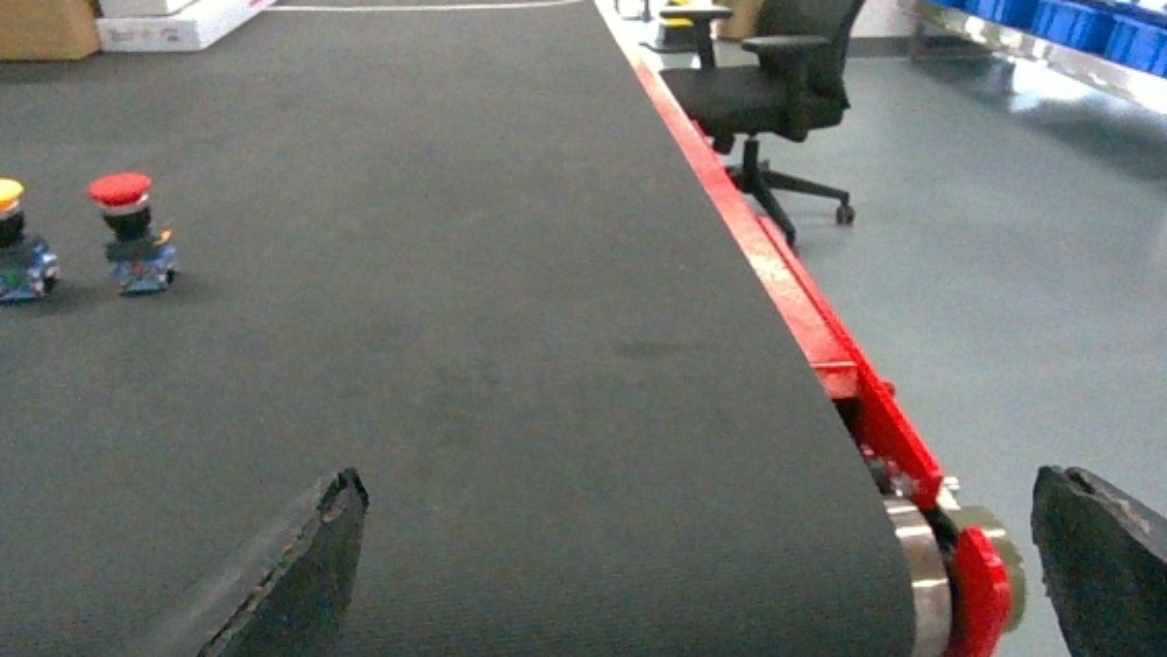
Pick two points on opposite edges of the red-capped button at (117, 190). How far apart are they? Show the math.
Physical size ≈ 4.1 cm
Opposite edges: (87, 190), (149, 190)
Size in pixels = 149 − 87 = 62 px
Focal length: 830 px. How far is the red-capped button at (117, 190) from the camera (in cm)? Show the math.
Depth = focal length × physical size ÷ size in pixels = 830 × 4.1 ÷ 62 = 54.9 cm
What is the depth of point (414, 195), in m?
0.753
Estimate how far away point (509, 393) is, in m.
0.491
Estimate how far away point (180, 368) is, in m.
0.506
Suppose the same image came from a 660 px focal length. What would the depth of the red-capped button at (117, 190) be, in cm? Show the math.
Depth = focal length × physical size ÷ size in pixels = 660 × 4.1 ÷ 62 = 43.6 cm
